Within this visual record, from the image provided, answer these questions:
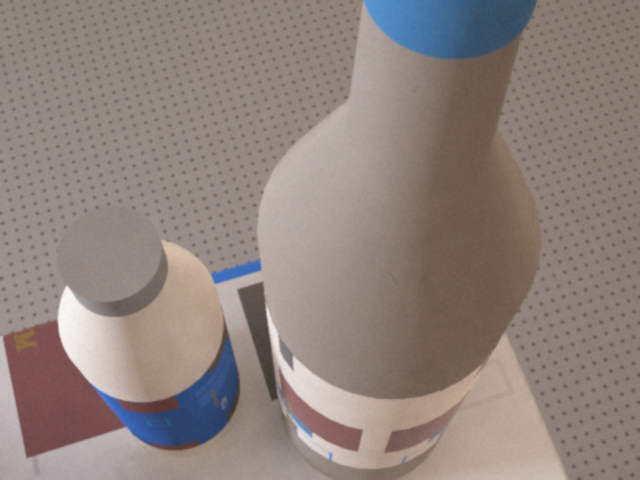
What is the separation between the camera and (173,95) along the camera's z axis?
1.570 meters

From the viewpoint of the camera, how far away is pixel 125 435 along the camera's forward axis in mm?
410

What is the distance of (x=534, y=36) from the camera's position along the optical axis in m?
1.626

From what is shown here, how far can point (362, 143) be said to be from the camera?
0.189 meters

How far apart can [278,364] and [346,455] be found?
0.059 meters

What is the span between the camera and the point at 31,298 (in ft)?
4.656

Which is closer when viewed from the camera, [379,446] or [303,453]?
[379,446]

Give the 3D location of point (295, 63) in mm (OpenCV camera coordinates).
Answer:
(-42, -306, 1599)

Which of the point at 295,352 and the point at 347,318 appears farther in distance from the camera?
the point at 295,352

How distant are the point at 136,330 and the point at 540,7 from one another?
150.9 centimetres

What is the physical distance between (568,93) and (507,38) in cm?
149.7

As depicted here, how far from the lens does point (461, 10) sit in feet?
0.460

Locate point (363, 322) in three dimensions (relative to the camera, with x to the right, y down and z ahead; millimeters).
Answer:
(11, 20, 224)

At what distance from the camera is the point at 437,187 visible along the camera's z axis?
19.2 centimetres

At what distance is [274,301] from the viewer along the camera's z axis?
0.815 ft

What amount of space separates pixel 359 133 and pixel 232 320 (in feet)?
0.839

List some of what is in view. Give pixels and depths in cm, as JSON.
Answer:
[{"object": "bottle", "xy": [148, 332], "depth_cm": 28.5}]

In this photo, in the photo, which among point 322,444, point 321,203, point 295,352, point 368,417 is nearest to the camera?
point 321,203
